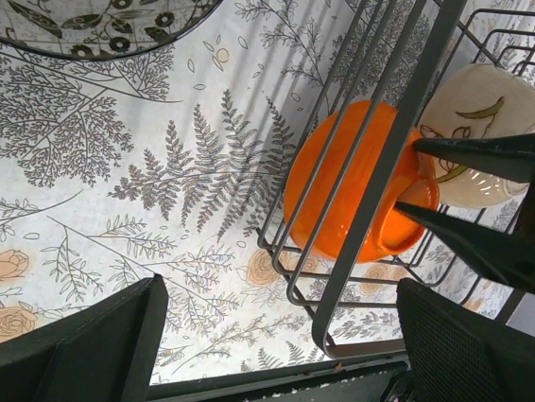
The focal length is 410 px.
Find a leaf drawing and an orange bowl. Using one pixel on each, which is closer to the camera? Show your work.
Leaf drawing: pixel (58, 125), depth ≈ 19.6 cm
Orange bowl: pixel (395, 232), depth ≈ 25.8 cm
Depths: 19.6 < 25.8
Closer to the camera: leaf drawing
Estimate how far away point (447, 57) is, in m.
0.329
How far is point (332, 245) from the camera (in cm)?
25.2
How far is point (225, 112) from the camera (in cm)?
24.3
